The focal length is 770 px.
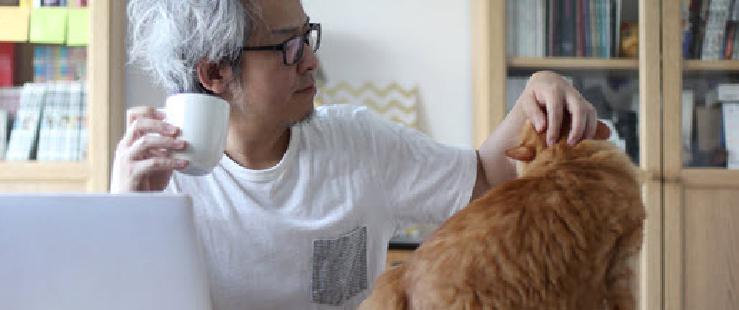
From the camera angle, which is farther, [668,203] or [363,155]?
[668,203]

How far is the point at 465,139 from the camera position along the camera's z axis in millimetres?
2572

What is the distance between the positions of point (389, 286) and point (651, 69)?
1.65 metres

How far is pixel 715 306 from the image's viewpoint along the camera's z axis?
2256 millimetres

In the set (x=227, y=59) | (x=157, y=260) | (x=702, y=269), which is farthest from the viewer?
(x=702, y=269)

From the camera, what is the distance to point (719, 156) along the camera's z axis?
2.32 meters

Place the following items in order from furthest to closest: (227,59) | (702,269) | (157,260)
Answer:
(702,269) > (227,59) > (157,260)

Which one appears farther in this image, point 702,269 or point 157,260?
point 702,269

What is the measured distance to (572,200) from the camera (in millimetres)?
857

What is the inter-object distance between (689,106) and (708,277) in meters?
0.50

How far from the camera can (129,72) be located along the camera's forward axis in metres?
2.48

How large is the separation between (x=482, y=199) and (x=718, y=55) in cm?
175

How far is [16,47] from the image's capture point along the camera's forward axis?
233 cm

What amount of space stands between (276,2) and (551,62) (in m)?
1.38

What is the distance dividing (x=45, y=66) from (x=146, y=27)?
1.25m

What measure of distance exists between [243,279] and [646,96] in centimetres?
153

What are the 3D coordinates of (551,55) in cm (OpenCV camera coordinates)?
(55, -31, 238)

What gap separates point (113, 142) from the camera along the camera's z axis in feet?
7.41

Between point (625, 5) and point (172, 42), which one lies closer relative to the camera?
point (172, 42)

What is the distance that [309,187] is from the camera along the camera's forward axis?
1241 mm

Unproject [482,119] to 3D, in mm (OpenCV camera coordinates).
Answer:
(346, -110, 2378)

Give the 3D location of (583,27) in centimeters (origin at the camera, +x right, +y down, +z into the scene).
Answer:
(66, -39, 239)

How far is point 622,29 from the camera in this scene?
2356 mm
